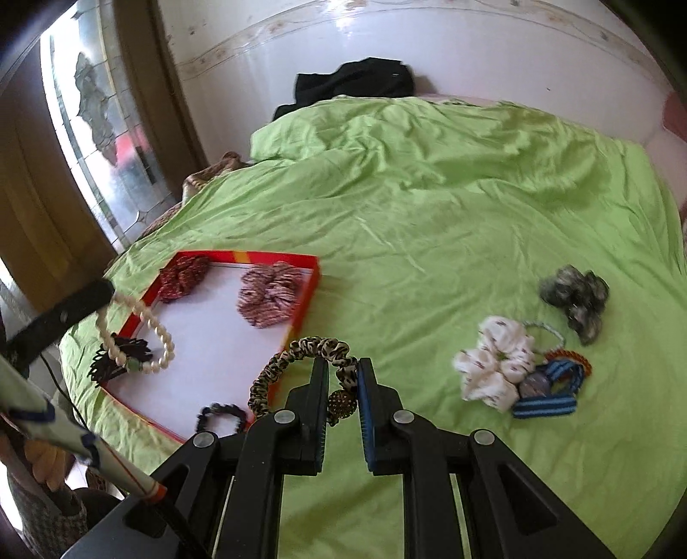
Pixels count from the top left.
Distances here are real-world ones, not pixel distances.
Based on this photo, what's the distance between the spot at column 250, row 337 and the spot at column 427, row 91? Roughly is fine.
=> 0.80 m
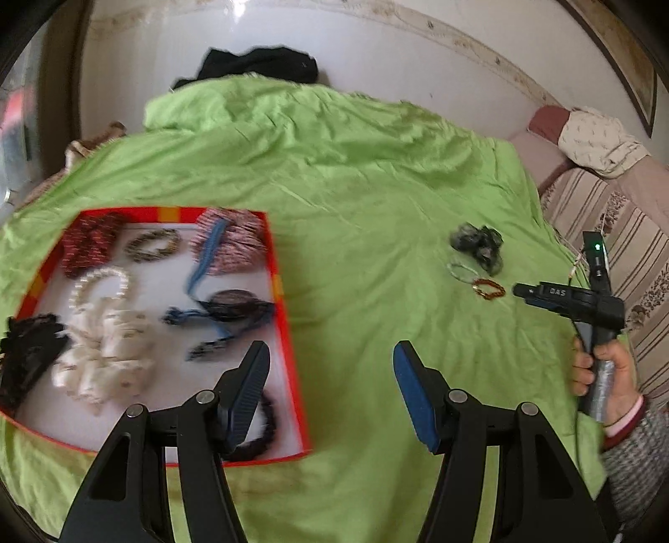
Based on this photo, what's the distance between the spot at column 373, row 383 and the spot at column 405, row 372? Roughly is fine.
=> 0.12 m
